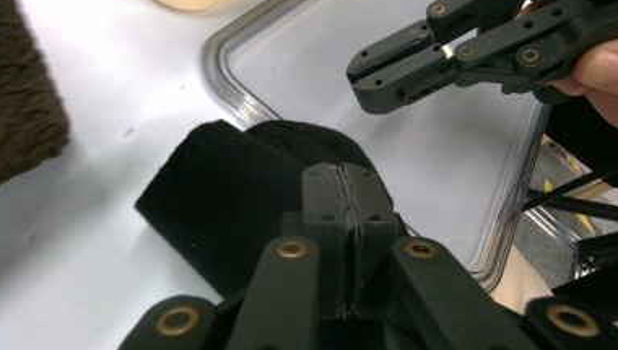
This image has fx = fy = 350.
Input: Guess how far the spot at pixel column 574, row 218 is from the lens.
(a) 130.0 cm
(b) 255.7 cm
(c) 182.3 cm
Output: a
Input: Guess how far the spot at pixel column 407, row 186 is from the lens.
(a) 39.5 cm
(b) 14.2 cm
(c) 20.0 cm
(d) 28.1 cm
Output: c
Input: Guess how far the spot at pixel column 238, row 121 is from the lens.
(a) 17.7 cm
(b) 11.5 cm
Output: a
Input: Guess how far the spot at pixel column 153, row 105 is from the lens.
(a) 31.6 cm
(b) 8.4 cm
(c) 16.3 cm
Output: c
Input: Guess how far the spot at pixel column 352, row 62 is from the lens.
(a) 15.8 cm
(b) 8.5 cm
Output: a
Input: Guess how far the spot at pixel column 417, row 287 is from the lens.
(a) 3.2 cm
(b) 5.7 cm
Output: b
